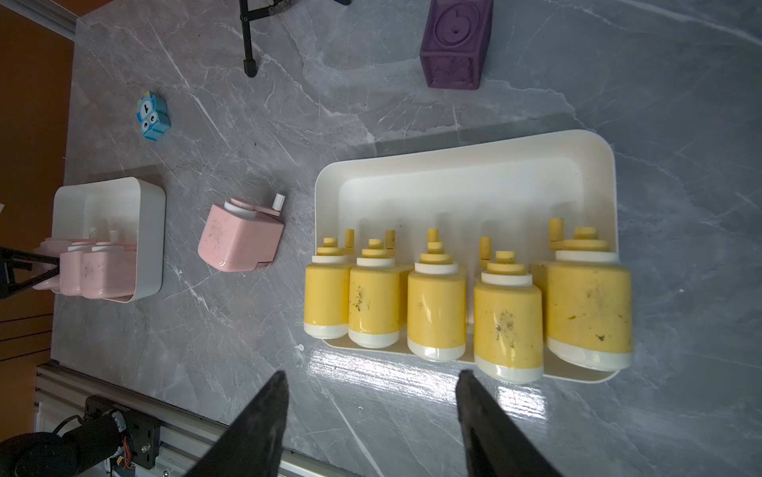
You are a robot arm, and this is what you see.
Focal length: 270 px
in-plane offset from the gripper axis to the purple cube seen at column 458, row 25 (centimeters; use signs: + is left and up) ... (-7.6, 13.6)
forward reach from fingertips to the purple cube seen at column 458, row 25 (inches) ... 9.1
